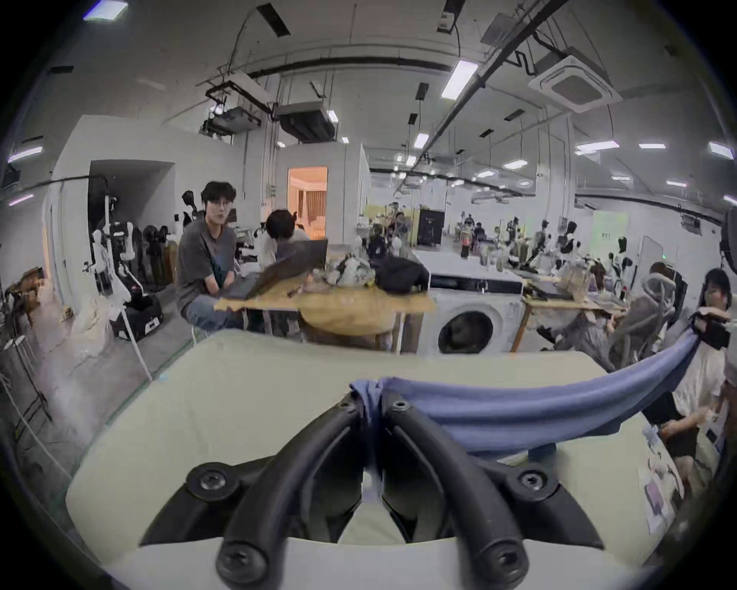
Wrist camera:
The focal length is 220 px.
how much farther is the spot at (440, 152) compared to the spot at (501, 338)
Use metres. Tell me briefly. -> The spot at (440, 152) is 5.49 metres farther back.
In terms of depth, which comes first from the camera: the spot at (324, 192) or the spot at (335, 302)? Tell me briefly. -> The spot at (335, 302) is closer to the camera.
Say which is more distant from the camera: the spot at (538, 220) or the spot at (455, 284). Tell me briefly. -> Farther: the spot at (538, 220)
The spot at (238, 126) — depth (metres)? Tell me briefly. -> Estimated at 3.50 metres.
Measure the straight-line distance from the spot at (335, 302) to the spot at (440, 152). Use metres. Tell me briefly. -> 8.27 metres
